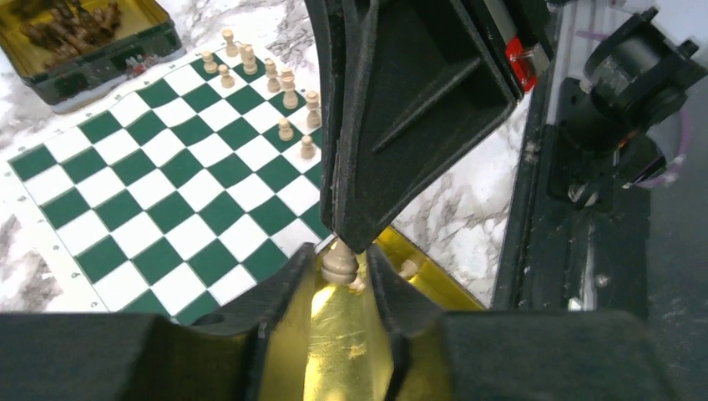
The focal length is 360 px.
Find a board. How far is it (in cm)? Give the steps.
Location: (167, 192)
Opposite edges: (50, 269), (305, 116)
Apparent size = sqrt((305 - 50)^2 + (269 - 116)^2) = 297 px
Real size: about 29.8 cm
Distance = focal length * real size / apparent size = 360 * 29.8 / 297 = 36.1 cm
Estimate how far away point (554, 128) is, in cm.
45.7
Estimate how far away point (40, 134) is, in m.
0.402
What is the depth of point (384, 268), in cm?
11.2
